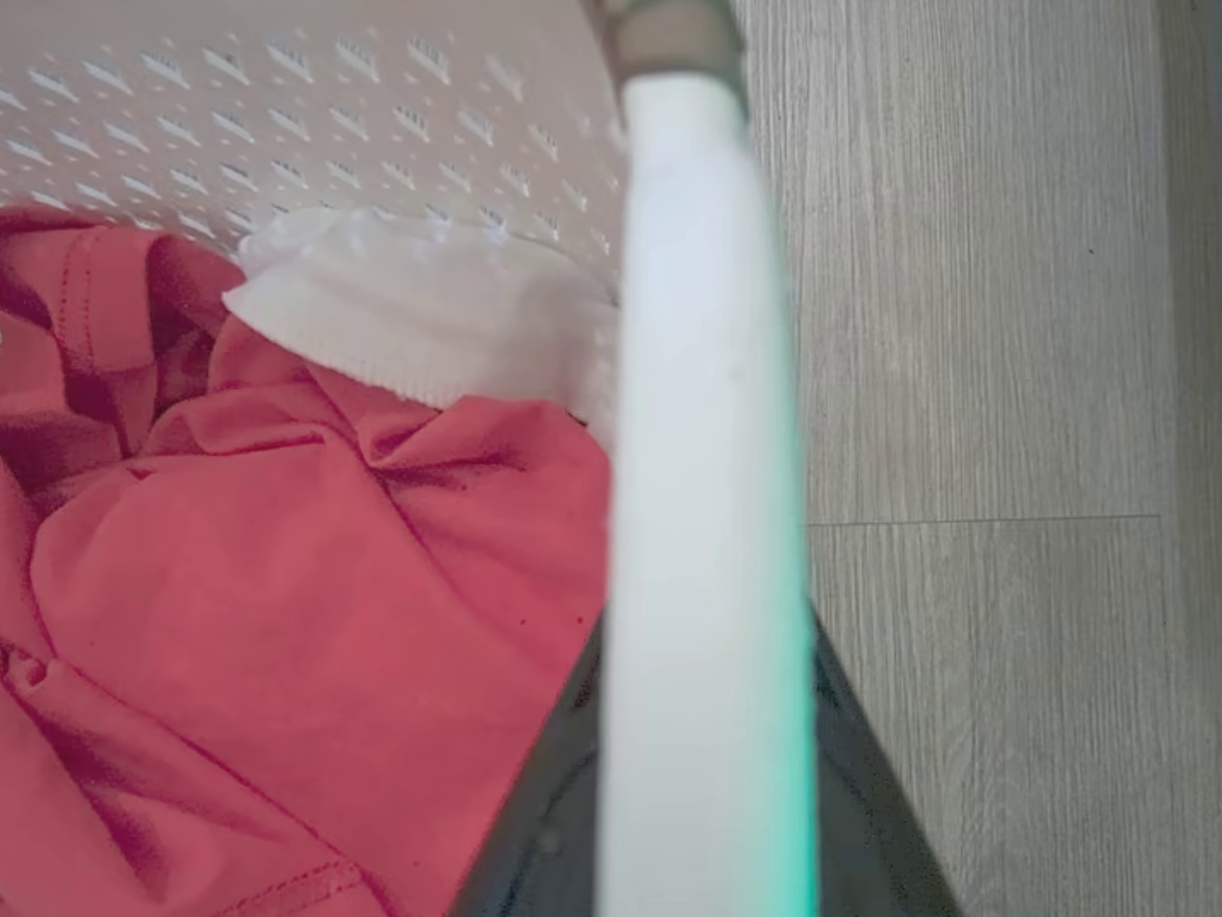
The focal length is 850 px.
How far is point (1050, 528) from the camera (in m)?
0.344
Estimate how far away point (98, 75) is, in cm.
15.6
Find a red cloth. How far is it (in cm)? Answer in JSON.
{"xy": [173, 589], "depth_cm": 16.6}
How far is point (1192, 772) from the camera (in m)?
0.319
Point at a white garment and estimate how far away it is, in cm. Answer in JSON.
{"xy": [446, 308], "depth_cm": 18.0}
